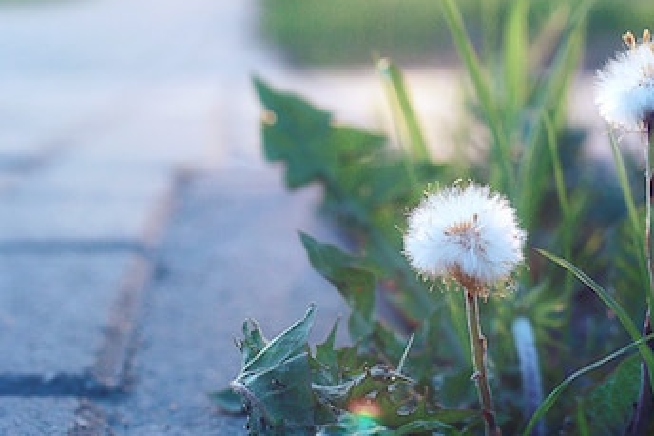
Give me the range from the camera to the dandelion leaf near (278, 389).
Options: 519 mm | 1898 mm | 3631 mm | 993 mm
519 mm
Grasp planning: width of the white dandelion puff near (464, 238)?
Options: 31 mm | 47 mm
31 mm
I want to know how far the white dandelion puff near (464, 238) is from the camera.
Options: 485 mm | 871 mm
485 mm
